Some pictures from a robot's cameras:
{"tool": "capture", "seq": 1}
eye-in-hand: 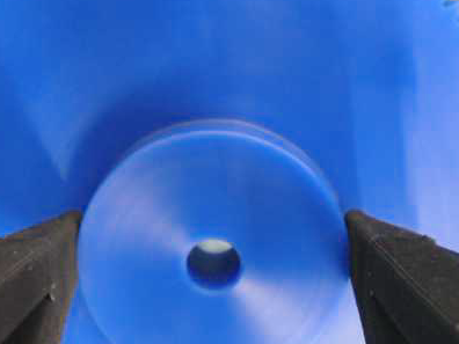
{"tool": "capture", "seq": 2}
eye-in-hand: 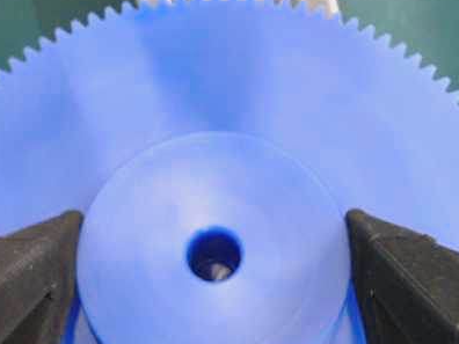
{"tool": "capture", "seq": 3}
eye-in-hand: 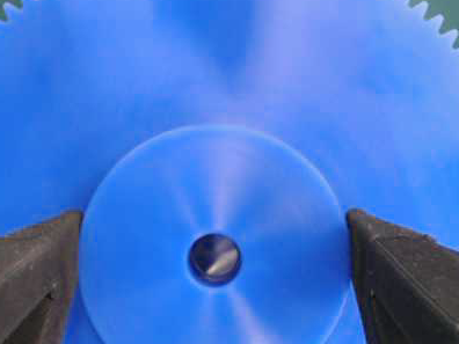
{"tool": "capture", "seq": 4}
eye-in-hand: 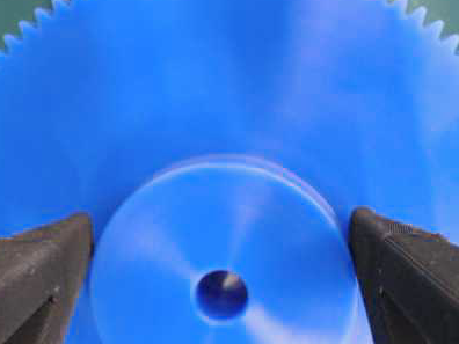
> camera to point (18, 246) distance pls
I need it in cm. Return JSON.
{"estimate_cm": 13.6}
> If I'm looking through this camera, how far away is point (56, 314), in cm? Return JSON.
{"estimate_cm": 15.2}
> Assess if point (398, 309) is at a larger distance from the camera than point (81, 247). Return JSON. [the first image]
{"estimate": false}
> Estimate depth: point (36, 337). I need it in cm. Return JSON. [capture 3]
{"estimate_cm": 13.8}
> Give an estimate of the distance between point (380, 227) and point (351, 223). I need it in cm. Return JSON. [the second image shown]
{"estimate_cm": 1.0}
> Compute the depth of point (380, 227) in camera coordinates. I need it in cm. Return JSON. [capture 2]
{"estimate_cm": 14.4}
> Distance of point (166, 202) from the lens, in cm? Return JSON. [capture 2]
{"estimate_cm": 16.0}
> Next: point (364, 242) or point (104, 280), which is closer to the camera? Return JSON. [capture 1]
{"estimate": "point (364, 242)"}
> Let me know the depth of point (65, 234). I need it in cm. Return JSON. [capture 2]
{"estimate_cm": 14.9}
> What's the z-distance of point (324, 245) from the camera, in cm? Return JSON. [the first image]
{"estimate_cm": 16.1}
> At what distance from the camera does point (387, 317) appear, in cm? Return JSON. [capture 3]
{"estimate_cm": 13.6}
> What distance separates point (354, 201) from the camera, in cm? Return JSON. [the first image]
{"estimate_cm": 18.4}
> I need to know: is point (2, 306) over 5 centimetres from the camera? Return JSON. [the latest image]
{"estimate": true}
